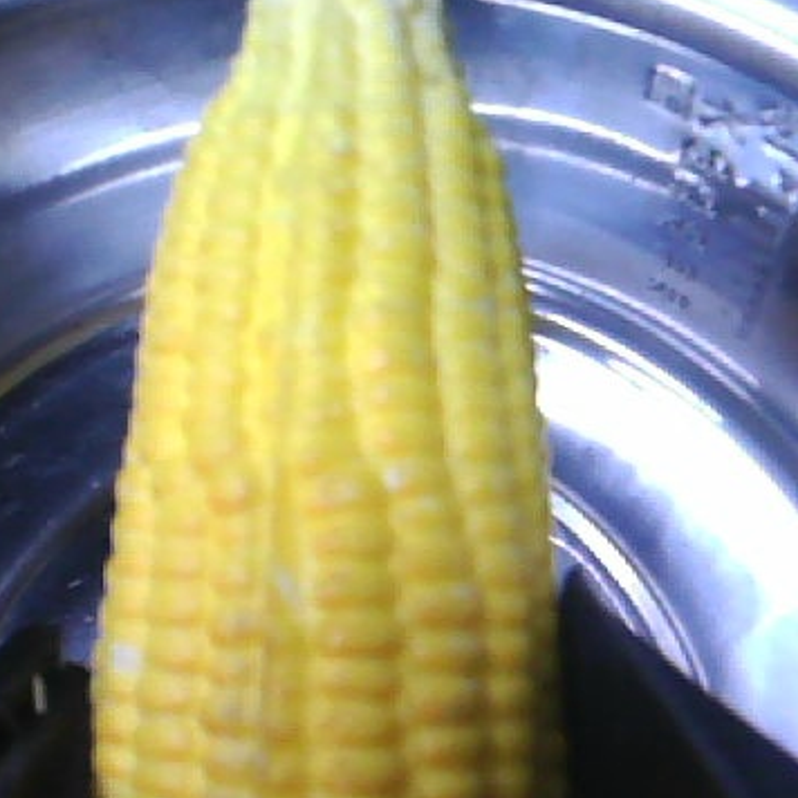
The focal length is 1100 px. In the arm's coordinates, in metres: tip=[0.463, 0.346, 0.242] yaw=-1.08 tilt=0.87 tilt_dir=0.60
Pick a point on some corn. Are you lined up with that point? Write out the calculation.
Corn: pixel (330, 740)
Spot straight below the gripper: (319, 698)
Error right in the image ≈ 0.005 m
Error up in the image ≈ -0.010 m
Image right, in the arm's axes = (cos(yaw), sin(yaw)) = (cos(-1.08), sin(-1.08)) = (0.471, -0.882)
Image up, in the arm's axes = (-sin(yaw), cos(yaw)) = (0.882, 0.471)
Move = error right · image right + error up · image up = 0.005 · (0.471, -0.882) + (-0.010) · (0.882, 0.471) = (-0.006, -0.009) m
Target = tip + move = (0.463, 0.346) + (-0.006, -0.009) = (0.457, 0.337) m
Length of the move = √((-0.006)² + (-0.009)²) = 0.011 m
Lined up (within 0.02 m)? 0.011 < 0.02, so yes
